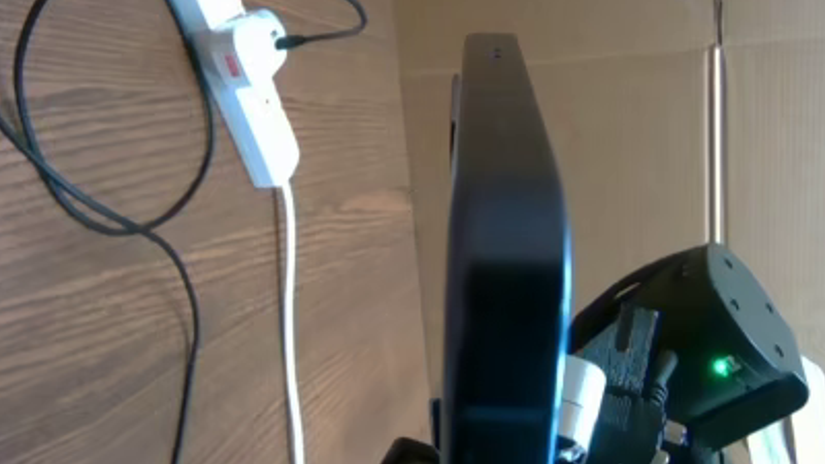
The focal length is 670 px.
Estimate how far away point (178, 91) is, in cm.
51.6
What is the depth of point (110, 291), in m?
0.45
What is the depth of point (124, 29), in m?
0.46
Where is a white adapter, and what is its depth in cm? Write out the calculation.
Position in the image: (234, 31)
Endpoints: (207, 78), (277, 47)
Span in pixels = √((277 - 207)² + (78 - 47)²) = 77 px
Actual span ≈ 6.1 cm
Depth = focal length × actual span / span in pixels = 670 × 6.1 / 77 = 53.1 cm
